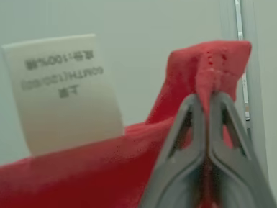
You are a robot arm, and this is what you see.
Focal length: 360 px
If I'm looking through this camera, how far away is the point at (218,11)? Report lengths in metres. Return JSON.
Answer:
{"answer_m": 0.797}
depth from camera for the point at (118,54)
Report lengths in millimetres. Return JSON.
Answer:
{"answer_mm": 910}
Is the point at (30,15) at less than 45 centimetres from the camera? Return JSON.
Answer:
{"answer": false}
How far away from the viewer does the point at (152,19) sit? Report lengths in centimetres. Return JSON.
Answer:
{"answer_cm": 87.3}
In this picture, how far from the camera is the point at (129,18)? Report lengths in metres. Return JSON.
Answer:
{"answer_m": 0.901}
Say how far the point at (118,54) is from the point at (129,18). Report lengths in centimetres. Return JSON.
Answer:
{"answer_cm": 9.6}
